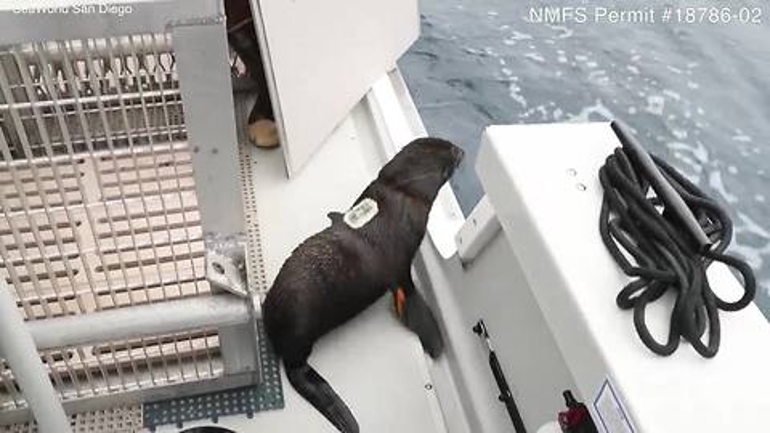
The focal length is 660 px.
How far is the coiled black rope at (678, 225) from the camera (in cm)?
94.0
